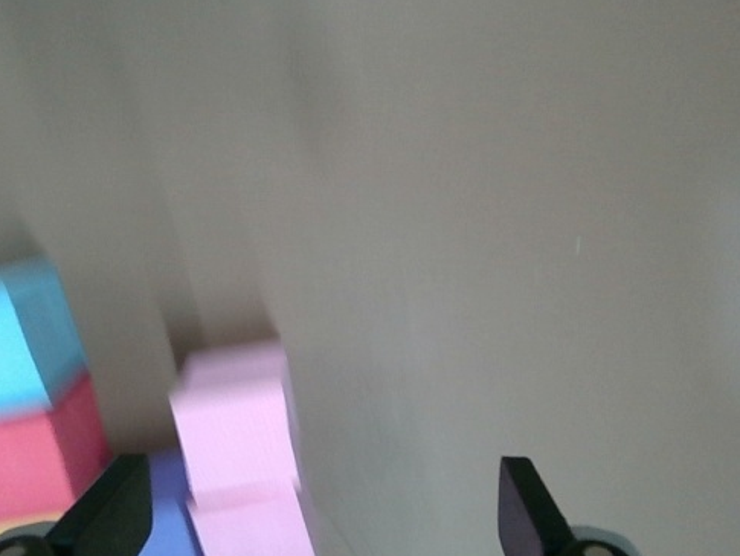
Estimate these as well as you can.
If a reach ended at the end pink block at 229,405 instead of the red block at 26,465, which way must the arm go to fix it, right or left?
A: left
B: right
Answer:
A
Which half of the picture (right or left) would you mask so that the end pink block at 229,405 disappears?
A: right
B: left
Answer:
B
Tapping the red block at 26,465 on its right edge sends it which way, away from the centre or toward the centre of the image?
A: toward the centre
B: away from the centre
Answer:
B
